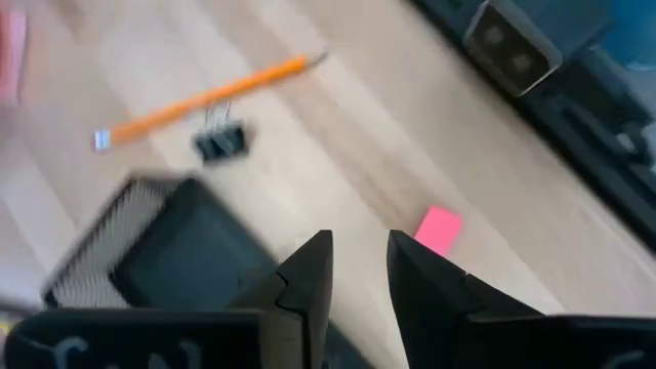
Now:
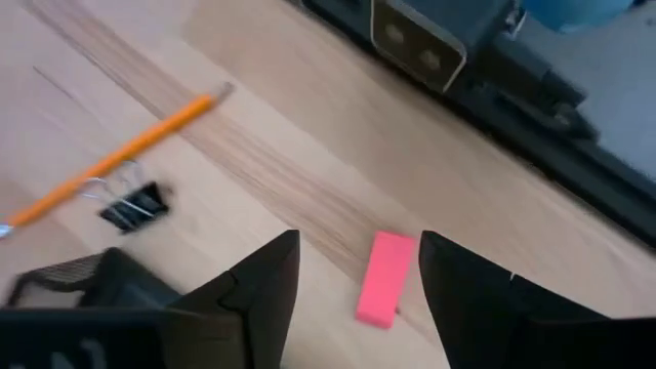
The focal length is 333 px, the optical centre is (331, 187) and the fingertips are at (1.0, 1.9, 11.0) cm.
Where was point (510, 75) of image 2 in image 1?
[590, 89]
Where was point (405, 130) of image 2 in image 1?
[474, 123]
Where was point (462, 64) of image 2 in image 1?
[550, 72]
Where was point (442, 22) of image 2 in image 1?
[549, 30]
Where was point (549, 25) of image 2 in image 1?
[619, 59]
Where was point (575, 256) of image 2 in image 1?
[603, 264]
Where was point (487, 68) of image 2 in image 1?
[568, 80]
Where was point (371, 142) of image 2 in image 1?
[441, 128]
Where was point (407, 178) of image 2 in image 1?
[466, 165]
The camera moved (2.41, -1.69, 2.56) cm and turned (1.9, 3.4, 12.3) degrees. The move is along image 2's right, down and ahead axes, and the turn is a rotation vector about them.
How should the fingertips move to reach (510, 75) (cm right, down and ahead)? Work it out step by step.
Match in image 1: (590, 89)
Lens distortion: small
With the camera's turn undone = (590, 89) rotated by (-1.9, -3.4, -12.3) degrees = (533, 57)
Shift in x = 533 - 510 = 23 px
Pixels from centre = 533 - 331 = 202 px
Depth = (focal length * move right - pixels from centre * move ahead) / shift = (333 * 2.41 - 202 * 2.56) / 23 = (802.53 - 517.12) / 23 = 285.41 / 23 = 12.4 cm
Right of the camera = (x - centre x) * depth / focal length = (510 - 331) * 12.4 / 333 = 6.7 cm
Down from the camera = (y - centre y) * depth / focal length = (75 - 187) * 12.4 / 333 = -4.2 cm
Offset = (right, down, depth) - fingertips = (6.7, -4.2, 12.4) - (1.0, 1.9, 11.0) = (5.7, -6.1, 1.4) cm
Between the fingers? no
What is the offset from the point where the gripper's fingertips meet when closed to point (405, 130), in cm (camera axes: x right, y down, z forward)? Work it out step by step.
Match in image 1: (474, 123)
Lens distortion: small
With the camera's turn undone = (474, 123) rotated by (-1.9, -3.4, -12.3) degrees = (435, 110)
Shift in x = 435 - 405 = 30 px
Pixels from centre = 435 - 331 = 104 px
Depth = (focal length * move right - pixels from centre * move ahead) / shift = (333 * 2.41 - 104 * 2.56) / 30 = (802.53 - 266.24) / 30 = 536.29 / 30 = 17.9 cm
Right of the camera = (x - centre x) * depth / focal length = (405 - 331) * 17.9 / 333 = 4.0 cm
Down from the camera = (y - centre y) * depth / focal length = (130 - 187) * 17.9 / 333 = -3.1 cm
Offset = (right, down, depth) - fingertips = (4.0, -3.1, 17.9) - (1.0, 1.9, 11.0) = (3.0, -5.0, 6.9) cm
Between the fingers? no
